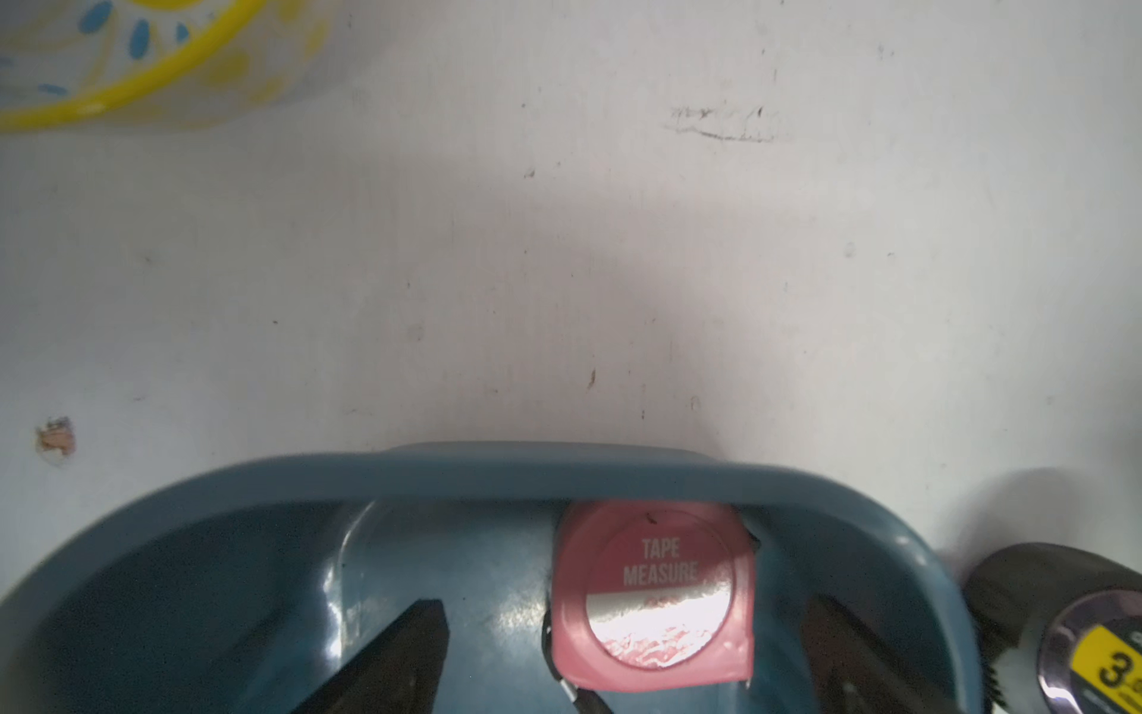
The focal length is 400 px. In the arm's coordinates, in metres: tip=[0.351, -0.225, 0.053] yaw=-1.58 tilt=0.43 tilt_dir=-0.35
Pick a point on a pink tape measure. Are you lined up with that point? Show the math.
Pink tape measure: at (655, 587)
Where the gripper would land: (597, 595)
Gap right in the picture: about 0.015 m
Gap up in the picture: about 0.001 m
Picture right, in the arm's axes = (cos(yaw), sin(yaw)) = (cos(-1.58), sin(-1.58)) = (-0.009, -1.000)
Picture up, in the arm's axes = (-sin(yaw), cos(yaw)) = (1.000, -0.009)
Move = gap right * picture right + gap up * picture up = 0.015 * (-0.009, -1.000) + 0.001 * (1.000, -0.009) = (0.001, -0.015) m
Goal = tip + move = (0.351, -0.225) + (0.001, -0.015) = (0.352, -0.240) m
Distance to move = sqrt(0.001^2 + (-0.015)^2) = 0.015 m
Lined up (within 0.02 m)? 0.015 < 0.02, so yes
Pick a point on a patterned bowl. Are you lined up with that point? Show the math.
Patterned bowl: at (123, 55)
Where the gripper would land: (597, 595)
Gap right in the picture: about -0.104 m
Gap up in the picture: about 0.119 m
Picture right, in the arm's axes = (cos(yaw), sin(yaw)) = (cos(-1.58), sin(-1.58)) = (-0.009, -1.000)
Picture up, in the arm's axes = (-sin(yaw), cos(yaw)) = (1.000, -0.009)
Move = gap right * picture right + gap up * picture up = -0.104 * (-0.009, -1.000) + 0.119 * (1.000, -0.009) = (0.120, 0.103) m
Goal = tip + move = (0.351, -0.225) + (0.120, 0.103) = (0.471, -0.122) m
Distance to move = sqrt(0.120^2 + 0.103^2) = 0.158 m
Lined up (within 0.02 m)? 0.158 >= 0.02, so no
